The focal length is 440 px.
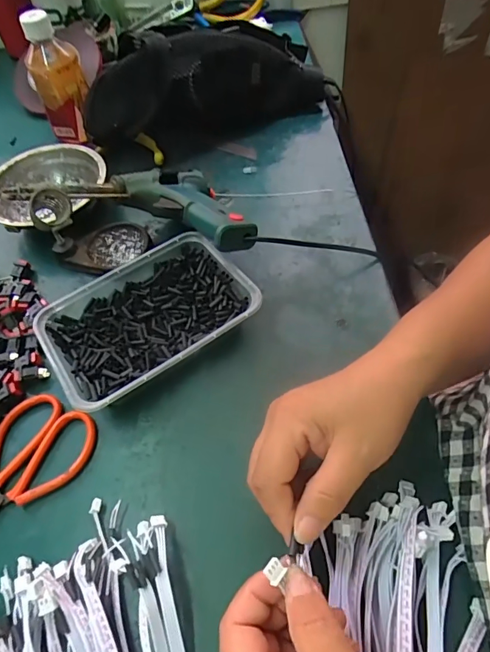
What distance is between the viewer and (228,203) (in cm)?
45.7

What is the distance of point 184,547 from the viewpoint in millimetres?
286

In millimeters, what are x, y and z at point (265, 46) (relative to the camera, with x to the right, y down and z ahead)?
(22, -303, 473)

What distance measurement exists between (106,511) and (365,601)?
17.5 centimetres

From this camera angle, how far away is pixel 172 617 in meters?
0.251

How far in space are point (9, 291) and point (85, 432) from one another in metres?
0.172

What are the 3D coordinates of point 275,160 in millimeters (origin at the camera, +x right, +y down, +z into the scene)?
(35, -188, 495)

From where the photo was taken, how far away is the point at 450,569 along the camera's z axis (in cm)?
25.6

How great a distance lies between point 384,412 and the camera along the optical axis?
0.230 metres

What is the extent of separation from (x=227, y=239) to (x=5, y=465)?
24.4 centimetres

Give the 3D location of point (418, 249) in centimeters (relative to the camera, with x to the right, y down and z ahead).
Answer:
(40.4, -17.9, 101.6)

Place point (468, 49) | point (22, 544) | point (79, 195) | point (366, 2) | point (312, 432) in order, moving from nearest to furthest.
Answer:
point (312, 432), point (22, 544), point (79, 195), point (366, 2), point (468, 49)

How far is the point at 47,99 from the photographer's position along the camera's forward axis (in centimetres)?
50.5

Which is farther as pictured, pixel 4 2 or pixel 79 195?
pixel 4 2

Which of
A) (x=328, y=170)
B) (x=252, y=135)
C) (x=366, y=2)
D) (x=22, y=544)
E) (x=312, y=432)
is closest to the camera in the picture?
(x=312, y=432)

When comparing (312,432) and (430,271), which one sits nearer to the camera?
(312,432)

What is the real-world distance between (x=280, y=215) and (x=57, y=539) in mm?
344

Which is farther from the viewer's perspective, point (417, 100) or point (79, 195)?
point (417, 100)

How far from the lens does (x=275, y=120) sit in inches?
20.58

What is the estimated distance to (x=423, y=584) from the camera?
256 mm

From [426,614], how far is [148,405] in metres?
0.229

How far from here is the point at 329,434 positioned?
234mm
